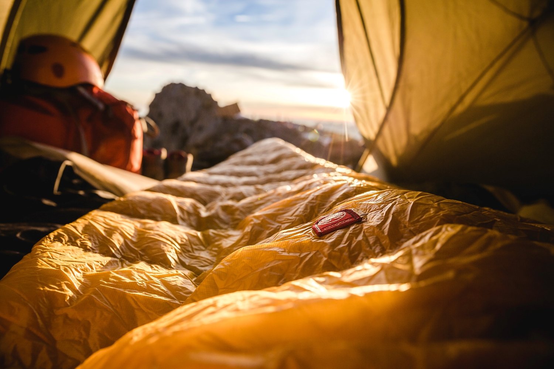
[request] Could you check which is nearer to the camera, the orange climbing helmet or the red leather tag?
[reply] the red leather tag
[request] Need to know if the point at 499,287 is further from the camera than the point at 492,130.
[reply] nope
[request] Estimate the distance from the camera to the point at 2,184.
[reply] 28.2 inches
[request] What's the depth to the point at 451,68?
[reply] 34.6 inches
